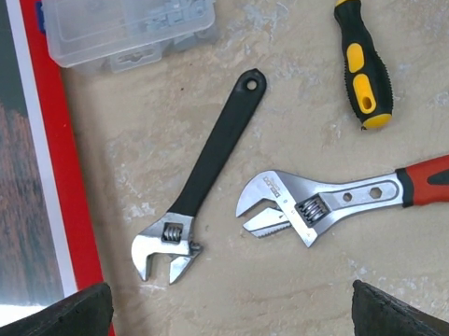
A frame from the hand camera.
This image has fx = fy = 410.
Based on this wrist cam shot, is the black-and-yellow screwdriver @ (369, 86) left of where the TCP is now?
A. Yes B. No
B. No

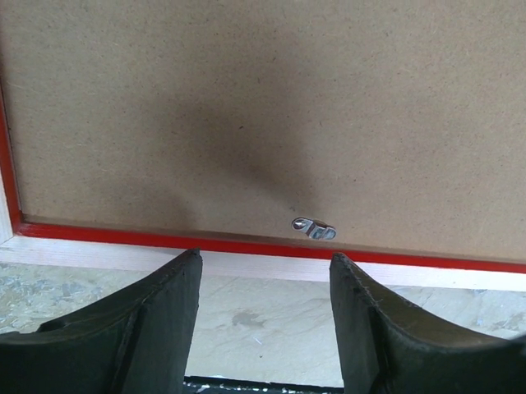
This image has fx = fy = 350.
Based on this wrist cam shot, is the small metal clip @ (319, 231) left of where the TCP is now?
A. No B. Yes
A. No

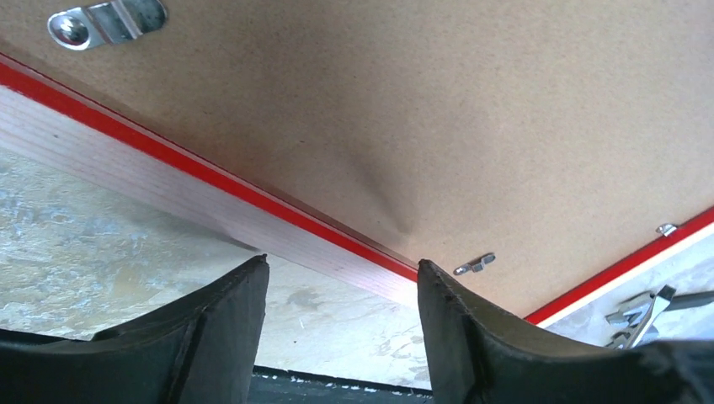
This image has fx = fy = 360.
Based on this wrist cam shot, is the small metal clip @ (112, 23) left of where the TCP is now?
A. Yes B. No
A. Yes

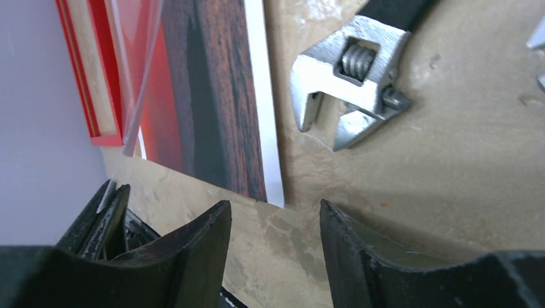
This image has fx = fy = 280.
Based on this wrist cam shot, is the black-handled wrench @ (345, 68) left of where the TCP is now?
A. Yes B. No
B. No

